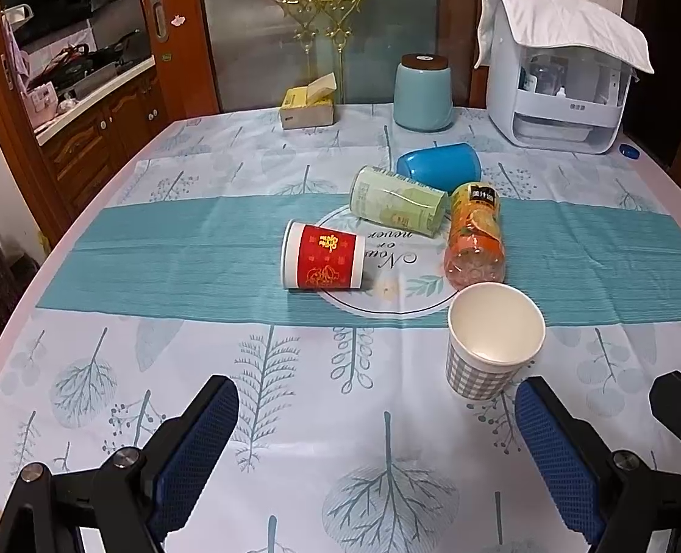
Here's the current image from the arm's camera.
Given 37 centimetres, is the grey checked paper cup at (488, 342) nearer the camera than that?
Yes.
Along the viewing direction, how far away is the pale blue canister at (424, 92) in cm? Roughly is fine. Don't use digits.
Sixty centimetres.
distance camera the green can at (397, 202)
I need it in cm. Roughly is fine. Don't use digits.
Forty-one centimetres.
Need the farther of the tissue box at (309, 108) and the blue cup at (439, 164) from the camera.
The tissue box.
what depth is the orange juice bottle at (475, 235) at
I need it in cm. Roughly is fine. Don't use digits.
Thirty-five centimetres.
What's the range from the camera to the spot at (339, 216) in cm? Roughly is fine. Don't use digits.
Forty-eight centimetres.
Camera distance of the red paper cup at (321, 257) in cm? Roughly is fine. Don't use digits.
Thirty-five centimetres.
